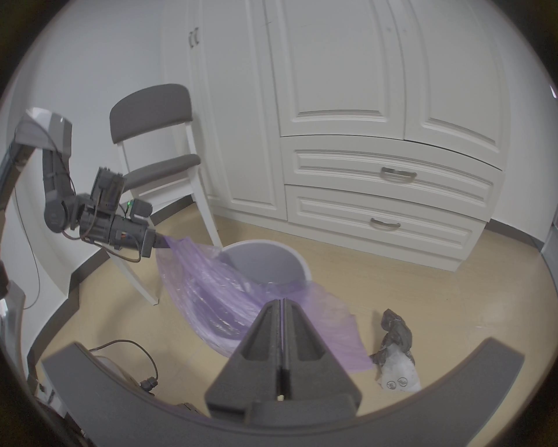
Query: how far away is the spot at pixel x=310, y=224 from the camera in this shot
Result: about 64.1 cm
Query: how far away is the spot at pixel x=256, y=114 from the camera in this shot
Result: about 48.6 cm
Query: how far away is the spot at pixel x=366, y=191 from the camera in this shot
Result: about 44.8 cm
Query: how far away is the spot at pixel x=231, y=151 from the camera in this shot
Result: about 63.8 cm
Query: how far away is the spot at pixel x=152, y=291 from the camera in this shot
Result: about 49.0 cm
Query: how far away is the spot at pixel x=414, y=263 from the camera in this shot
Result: about 48.1 cm
